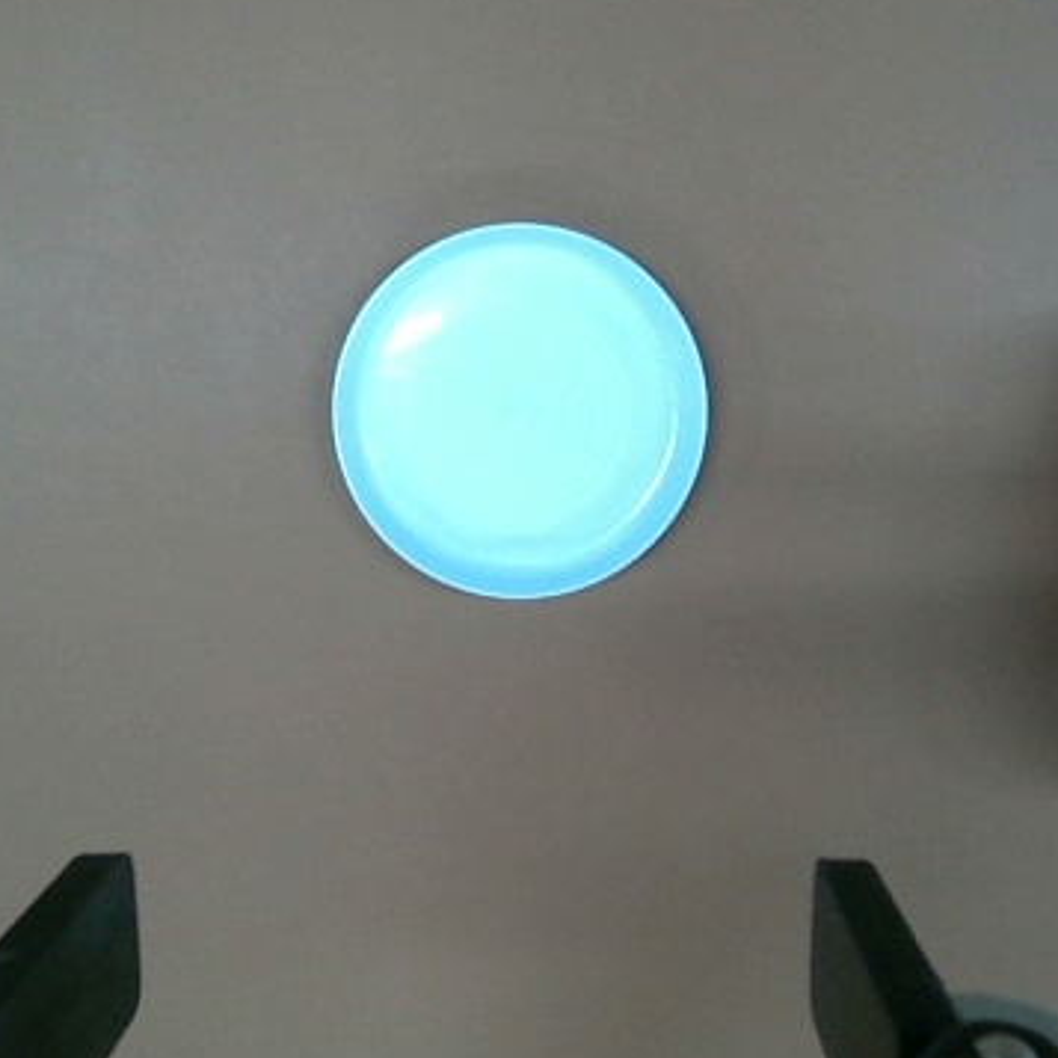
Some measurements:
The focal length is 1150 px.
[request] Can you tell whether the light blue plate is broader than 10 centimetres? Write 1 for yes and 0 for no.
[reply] 1
